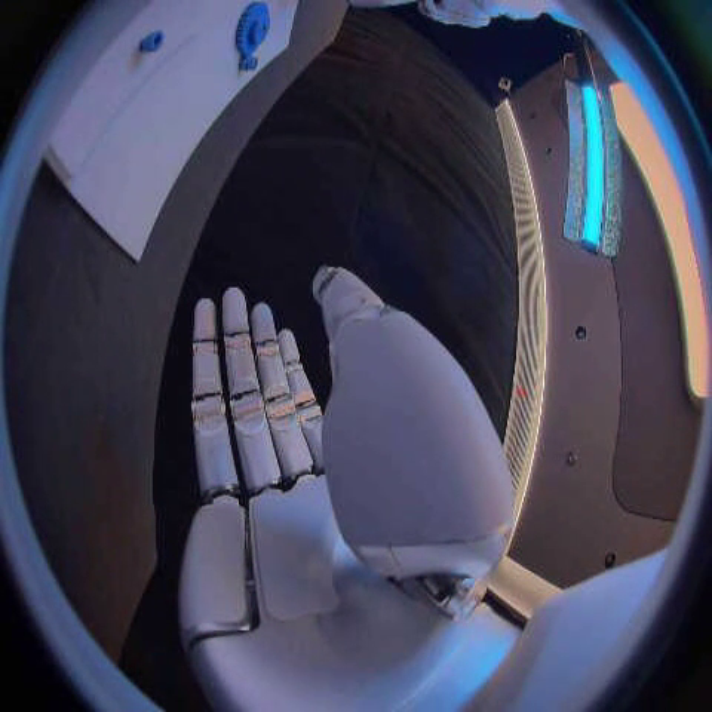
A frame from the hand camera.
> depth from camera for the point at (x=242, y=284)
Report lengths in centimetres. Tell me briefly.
From the lens, the point at (x=242, y=284) is about 25.7 cm away.
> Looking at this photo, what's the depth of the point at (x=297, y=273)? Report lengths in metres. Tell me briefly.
The point at (x=297, y=273) has a depth from the camera of 0.273 m.
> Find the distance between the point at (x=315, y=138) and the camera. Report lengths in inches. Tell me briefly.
The camera sees the point at (x=315, y=138) at a depth of 11.0 in.
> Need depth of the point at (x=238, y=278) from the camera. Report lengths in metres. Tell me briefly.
Relative to the camera, the point at (x=238, y=278) sits at a depth of 0.254 m.
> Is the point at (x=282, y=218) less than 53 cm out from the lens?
yes
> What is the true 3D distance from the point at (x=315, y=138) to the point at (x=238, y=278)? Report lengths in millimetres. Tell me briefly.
The distance from the point at (x=315, y=138) to the point at (x=238, y=278) is 250 mm.
